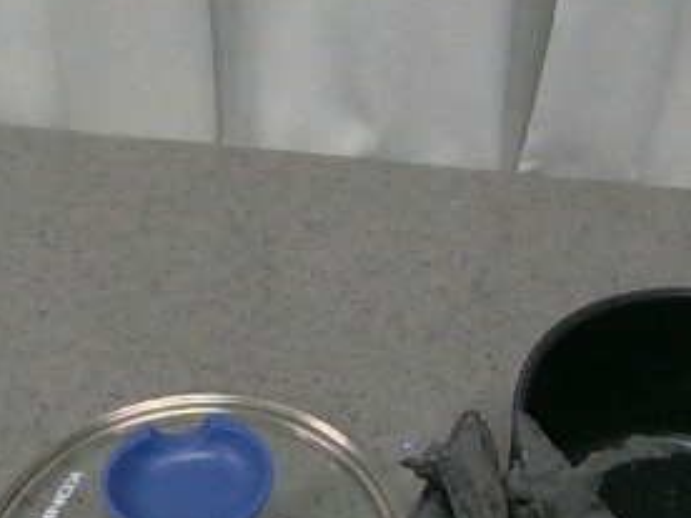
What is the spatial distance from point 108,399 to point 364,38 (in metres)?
0.271

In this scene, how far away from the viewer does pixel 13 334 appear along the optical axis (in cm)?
50.6

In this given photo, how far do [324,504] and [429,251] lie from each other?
7.67 inches

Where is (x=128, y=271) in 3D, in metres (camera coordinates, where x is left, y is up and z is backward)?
(0.117, -0.007, -0.548)

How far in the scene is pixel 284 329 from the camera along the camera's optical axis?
51.6 cm

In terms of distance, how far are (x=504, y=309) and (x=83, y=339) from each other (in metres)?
0.219

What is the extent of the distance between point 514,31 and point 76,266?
0.287m

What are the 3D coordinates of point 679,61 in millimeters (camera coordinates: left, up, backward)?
(-204, 120, -600)

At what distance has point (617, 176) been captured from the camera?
25.47 inches

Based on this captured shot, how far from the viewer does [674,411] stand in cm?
44.1

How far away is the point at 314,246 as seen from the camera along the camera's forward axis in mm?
574

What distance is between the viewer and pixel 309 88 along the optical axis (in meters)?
0.637

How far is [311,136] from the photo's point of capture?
2.156ft

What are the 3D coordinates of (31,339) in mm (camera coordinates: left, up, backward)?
(156, -40, -503)

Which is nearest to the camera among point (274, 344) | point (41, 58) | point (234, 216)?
point (274, 344)

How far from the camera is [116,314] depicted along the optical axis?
521mm

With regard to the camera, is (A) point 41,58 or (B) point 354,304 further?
(A) point 41,58

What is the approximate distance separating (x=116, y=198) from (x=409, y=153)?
18.6cm

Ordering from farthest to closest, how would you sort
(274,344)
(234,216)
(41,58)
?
(41,58) → (234,216) → (274,344)

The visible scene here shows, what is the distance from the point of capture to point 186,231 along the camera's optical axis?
581 millimetres

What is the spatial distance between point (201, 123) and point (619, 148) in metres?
0.269

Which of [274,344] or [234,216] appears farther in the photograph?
[234,216]
